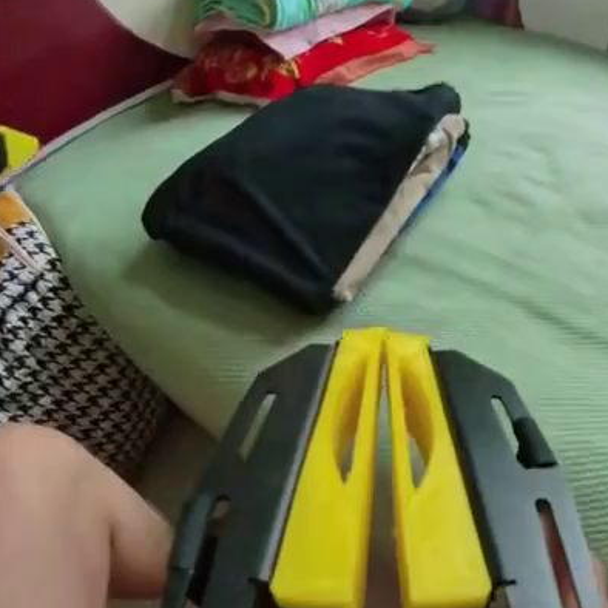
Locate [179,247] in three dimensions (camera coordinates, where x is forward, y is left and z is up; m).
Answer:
(0.686, 0.200, 0.091)

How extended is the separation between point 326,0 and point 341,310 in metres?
1.04

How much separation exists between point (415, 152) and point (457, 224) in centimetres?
13.1

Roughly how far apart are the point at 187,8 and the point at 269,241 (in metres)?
1.07

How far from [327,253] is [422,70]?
1.01 meters

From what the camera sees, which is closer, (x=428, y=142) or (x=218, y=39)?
(x=428, y=142)

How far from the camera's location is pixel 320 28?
3.745ft

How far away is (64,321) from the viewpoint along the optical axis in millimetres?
797

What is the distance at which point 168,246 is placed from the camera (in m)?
0.72

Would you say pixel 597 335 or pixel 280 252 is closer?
pixel 597 335

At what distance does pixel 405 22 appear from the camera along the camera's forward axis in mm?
1726

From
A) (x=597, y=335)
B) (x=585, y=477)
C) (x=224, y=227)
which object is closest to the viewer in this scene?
(x=585, y=477)

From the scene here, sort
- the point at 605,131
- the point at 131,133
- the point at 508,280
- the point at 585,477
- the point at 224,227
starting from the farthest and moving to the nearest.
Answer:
the point at 131,133 > the point at 605,131 > the point at 224,227 > the point at 508,280 > the point at 585,477

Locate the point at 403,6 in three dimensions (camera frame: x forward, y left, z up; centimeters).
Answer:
(132.6, -30.2, 107.0)

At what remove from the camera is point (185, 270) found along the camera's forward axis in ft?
2.20

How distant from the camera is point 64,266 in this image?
2.626 feet

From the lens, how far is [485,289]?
1.691 ft

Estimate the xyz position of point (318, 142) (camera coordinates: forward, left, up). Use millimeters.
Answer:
(663, -17, 254)

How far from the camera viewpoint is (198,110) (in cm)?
116.7

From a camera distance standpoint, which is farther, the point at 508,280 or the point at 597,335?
the point at 508,280

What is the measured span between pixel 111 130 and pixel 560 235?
3.797 ft

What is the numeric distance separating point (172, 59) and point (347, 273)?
1.13 meters

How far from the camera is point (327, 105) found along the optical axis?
2.375 feet
